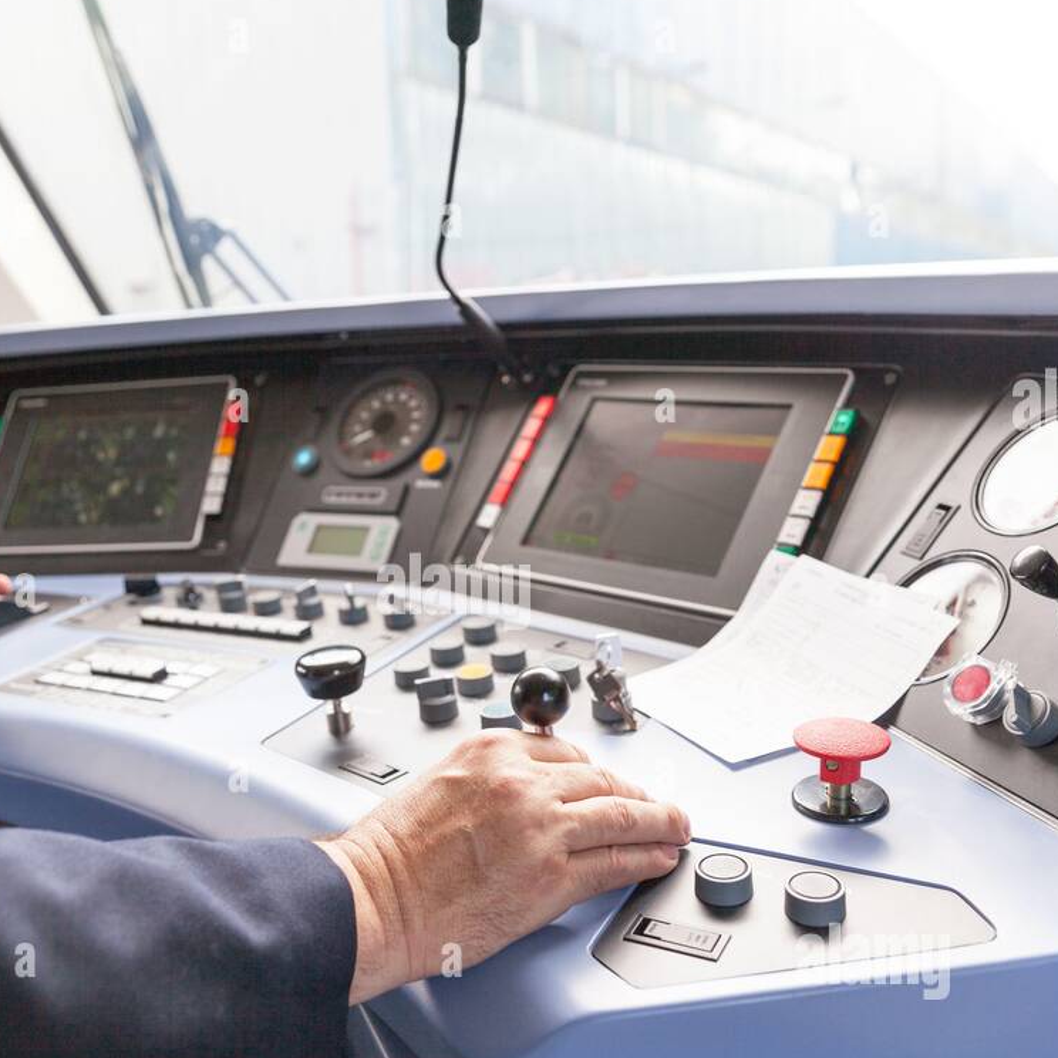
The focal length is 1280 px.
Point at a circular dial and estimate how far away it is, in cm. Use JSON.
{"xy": [1050, 472], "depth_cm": 64.9}
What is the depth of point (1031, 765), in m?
0.569
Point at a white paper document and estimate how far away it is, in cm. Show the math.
Location: (794, 660)
Endpoints: (654, 715), (934, 607)
Apparent size = √((934 − 654)² + (715 − 607)²) = 300 px
Real size ≈ 15.9 cm
Depth = focal length × real size / apparent size = 1280 × 15.9 / 300 = 67.8 cm
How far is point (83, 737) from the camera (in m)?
0.781
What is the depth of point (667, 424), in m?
0.860
